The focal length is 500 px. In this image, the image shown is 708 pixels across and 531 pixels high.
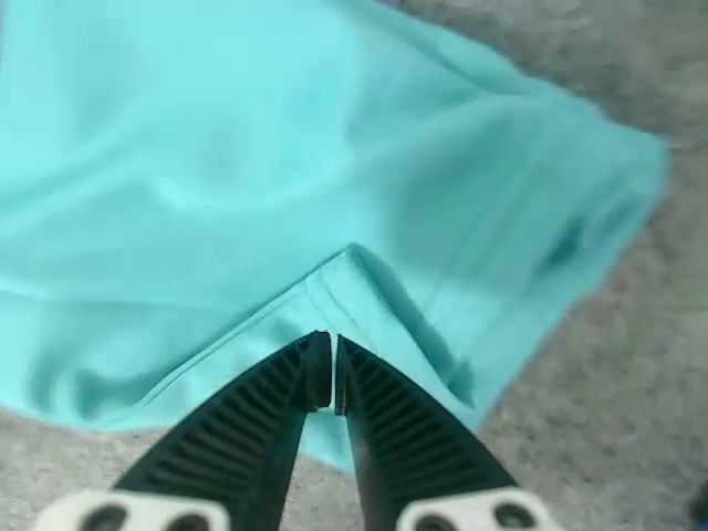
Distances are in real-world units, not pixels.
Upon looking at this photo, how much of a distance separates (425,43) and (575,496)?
0.631 feet

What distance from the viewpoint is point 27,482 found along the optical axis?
0.734ft

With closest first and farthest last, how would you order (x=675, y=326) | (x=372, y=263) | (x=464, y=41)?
(x=464, y=41) → (x=372, y=263) → (x=675, y=326)

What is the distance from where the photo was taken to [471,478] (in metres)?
0.083

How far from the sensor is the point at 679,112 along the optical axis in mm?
141

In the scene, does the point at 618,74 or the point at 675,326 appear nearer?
the point at 618,74

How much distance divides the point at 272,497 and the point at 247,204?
83mm

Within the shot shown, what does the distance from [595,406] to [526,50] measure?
13.2 cm

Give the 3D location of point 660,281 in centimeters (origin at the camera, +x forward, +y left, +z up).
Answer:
(16.5, -9.7, -0.5)

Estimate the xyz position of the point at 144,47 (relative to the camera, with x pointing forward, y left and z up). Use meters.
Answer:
(0.130, 0.057, 0.057)

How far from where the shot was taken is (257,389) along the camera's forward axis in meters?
0.106

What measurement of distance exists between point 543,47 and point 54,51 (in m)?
0.130

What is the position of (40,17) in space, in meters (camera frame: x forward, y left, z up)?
(0.128, 0.084, 0.064)

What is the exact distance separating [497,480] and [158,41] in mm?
129

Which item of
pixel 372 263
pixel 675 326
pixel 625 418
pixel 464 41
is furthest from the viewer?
pixel 625 418

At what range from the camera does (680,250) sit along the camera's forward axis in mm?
160

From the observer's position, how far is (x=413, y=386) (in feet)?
0.362

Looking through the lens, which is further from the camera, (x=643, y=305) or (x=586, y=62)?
(x=643, y=305)

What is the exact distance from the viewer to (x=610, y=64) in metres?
0.137

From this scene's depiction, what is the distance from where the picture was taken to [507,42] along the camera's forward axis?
0.442 ft

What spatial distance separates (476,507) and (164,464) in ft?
0.169

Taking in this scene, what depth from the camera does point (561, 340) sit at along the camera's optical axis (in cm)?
17.7

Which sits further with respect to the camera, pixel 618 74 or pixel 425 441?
pixel 618 74
